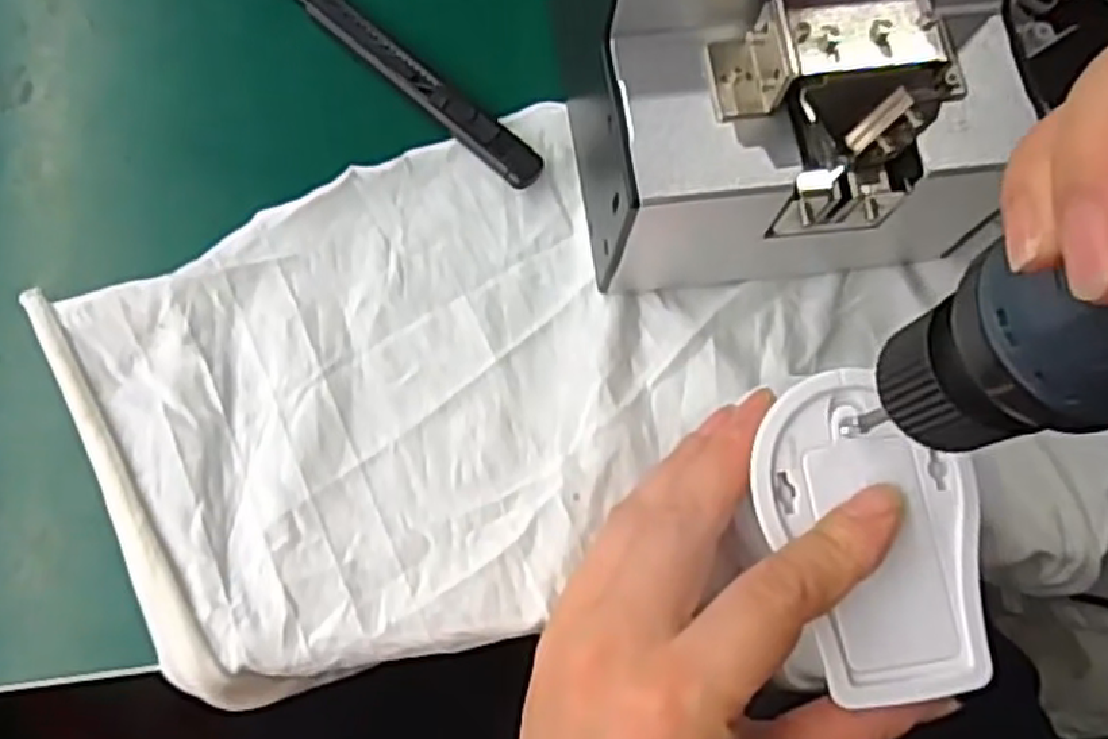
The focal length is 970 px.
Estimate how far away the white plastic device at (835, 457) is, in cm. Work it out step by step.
Edge pixels: (863, 368), (863, 709)
Actual span ≈ 9.6 cm
Span in the image = 709 − 368 = 341 px
Distance from the camera = focal length × actual span ÷ span in the image = 970 × 9.6 ÷ 341 = 27.3 cm
